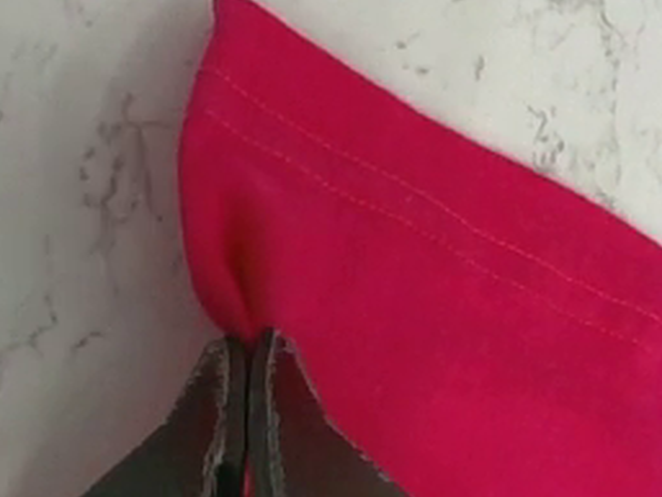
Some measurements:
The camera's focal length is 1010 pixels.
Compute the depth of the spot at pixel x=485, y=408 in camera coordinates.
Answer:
19.5cm
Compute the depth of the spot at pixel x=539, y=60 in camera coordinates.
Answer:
19.6cm
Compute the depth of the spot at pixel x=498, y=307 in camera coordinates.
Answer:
19.3cm
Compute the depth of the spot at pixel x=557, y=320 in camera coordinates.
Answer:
20.2cm
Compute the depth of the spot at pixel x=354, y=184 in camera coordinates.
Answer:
17.3cm
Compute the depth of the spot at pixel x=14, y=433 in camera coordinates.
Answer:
15.2cm
